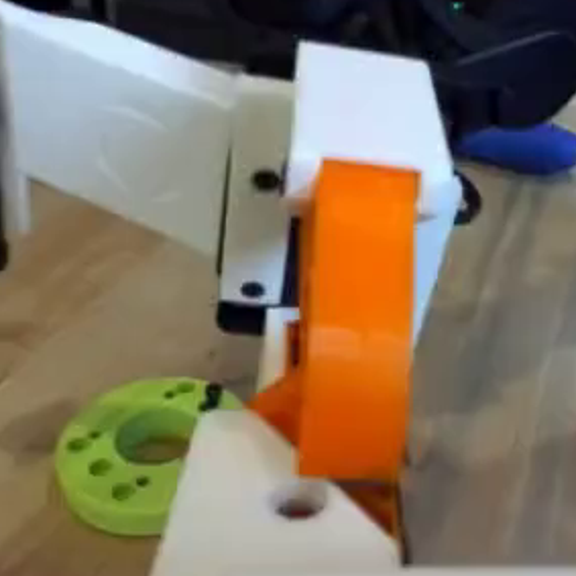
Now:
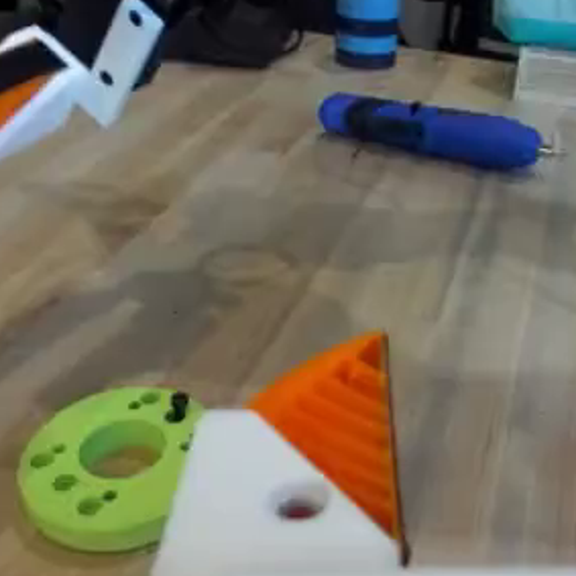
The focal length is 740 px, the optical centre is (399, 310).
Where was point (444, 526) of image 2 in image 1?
[466, 525]
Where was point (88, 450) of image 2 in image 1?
[123, 437]
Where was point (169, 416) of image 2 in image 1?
[203, 406]
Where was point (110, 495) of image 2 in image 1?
[144, 481]
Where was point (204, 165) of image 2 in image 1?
hidden
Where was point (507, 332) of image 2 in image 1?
[539, 335]
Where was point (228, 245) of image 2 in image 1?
hidden
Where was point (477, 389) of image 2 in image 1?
[506, 391]
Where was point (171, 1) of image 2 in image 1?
moved
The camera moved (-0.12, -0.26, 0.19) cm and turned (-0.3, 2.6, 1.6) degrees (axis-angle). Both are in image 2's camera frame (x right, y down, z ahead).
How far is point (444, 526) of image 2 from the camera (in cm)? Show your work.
Same point in image 1: (466, 525)
Lens distortion: small
Corrected for the turn = (466, 525) rotated by (0.3, -2.6, -1.6) degrees = (438, 519)
Disparity in y = 519 - 526 = -7 px, too small to triangulate
Depth ≈ 34.2 cm
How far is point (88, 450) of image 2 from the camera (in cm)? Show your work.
Same point in image 1: (123, 437)
Lens distortion: small
Corrected for the turn = (123, 437) rotated by (0.3, -2.6, -1.6) degrees = (88, 444)
Disparity in y = 444 - 450 = -6 px, too small to triangulate
Depth ≈ 34.6 cm
